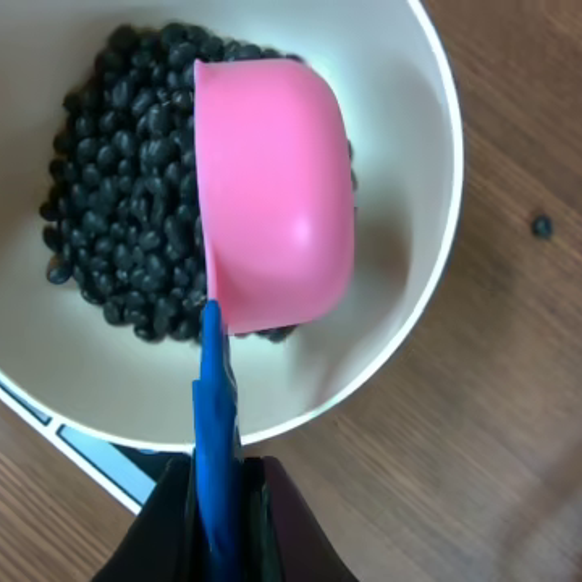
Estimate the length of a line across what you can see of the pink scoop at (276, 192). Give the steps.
Actual size ≈ 3.8 cm
Endpoints: (199, 199), (352, 186)
Size in the image = √((352 − 199)² + (199 − 186)²) = 154 px
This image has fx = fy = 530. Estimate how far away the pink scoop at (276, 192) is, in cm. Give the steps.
Depth = focal length × actual size / size in the image = 530 × 3.8 / 154 = 13.1 cm
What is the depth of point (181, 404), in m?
0.181
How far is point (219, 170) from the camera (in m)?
0.127
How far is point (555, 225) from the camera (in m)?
0.233
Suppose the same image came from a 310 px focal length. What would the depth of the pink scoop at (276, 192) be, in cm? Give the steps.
Depth = focal length × actual size / size in the image = 310 × 3.8 / 154 = 7.6 cm
